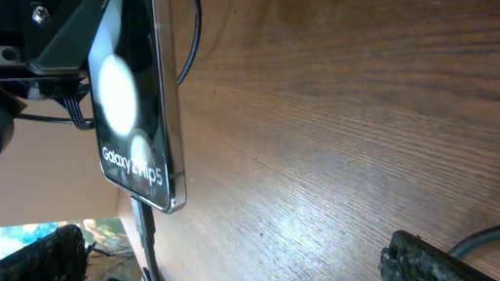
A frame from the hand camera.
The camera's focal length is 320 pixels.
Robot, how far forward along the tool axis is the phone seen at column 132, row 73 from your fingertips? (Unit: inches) 1.9 in.
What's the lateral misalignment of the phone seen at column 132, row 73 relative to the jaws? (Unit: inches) 1.6 in left.
